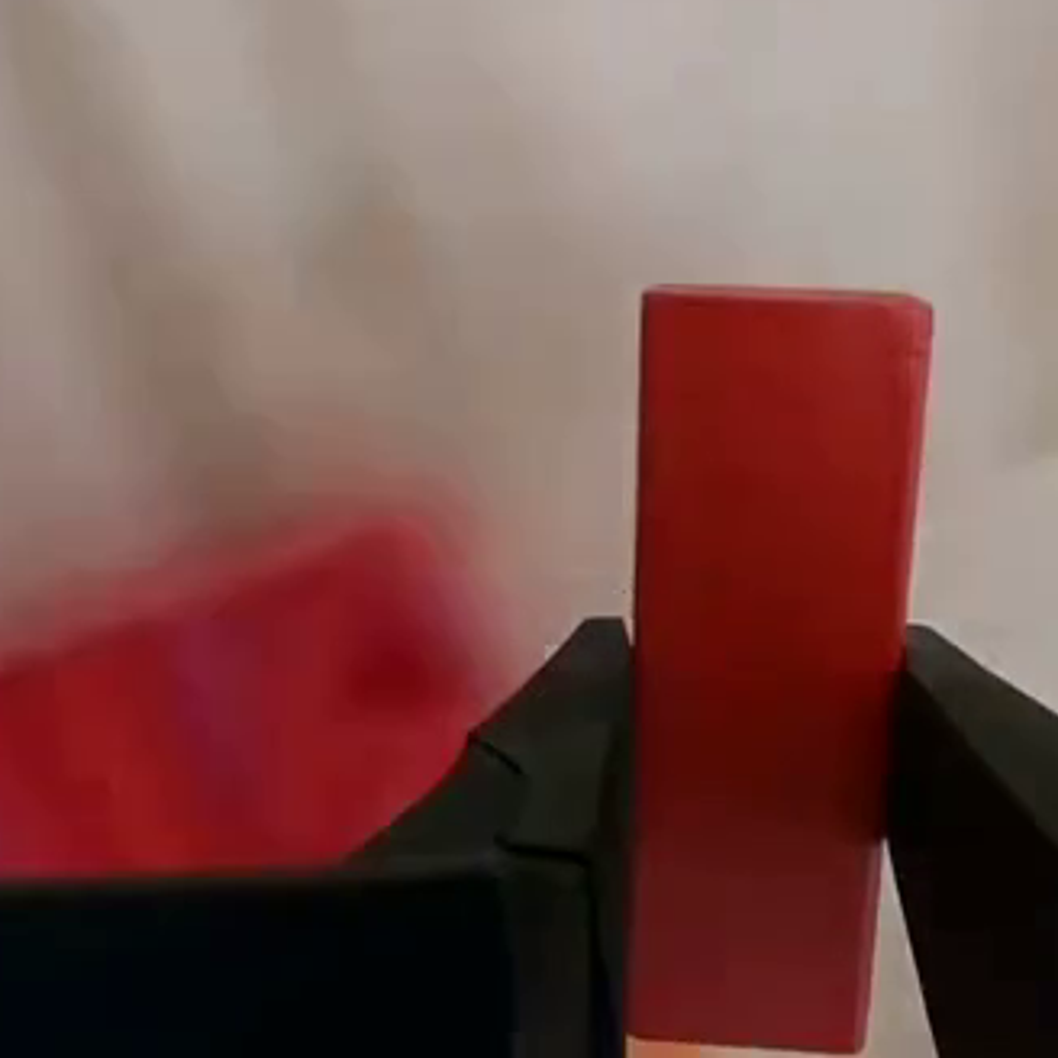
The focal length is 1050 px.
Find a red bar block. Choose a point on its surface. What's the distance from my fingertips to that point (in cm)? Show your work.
Where the fingertips would meet: pixel (780, 661), depth: about 10.9 cm
Red bar block: pixel (778, 369), depth: about 8.9 cm
Ahead = object depth - fingertip depth = 8.9 - 10.9 = -2.0 cm
Right of the fingertips: about -0.2 cm
Down from the fingertips: about -2.8 cm
Total distance = sqrt(ahead^2 + right^2 + down^2) = sqrt((-2.0)^2 + (-0.2)^2 + (-2.8)^2) = 3.4 cm
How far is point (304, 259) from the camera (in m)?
0.244
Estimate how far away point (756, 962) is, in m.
0.097
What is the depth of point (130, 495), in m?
0.252
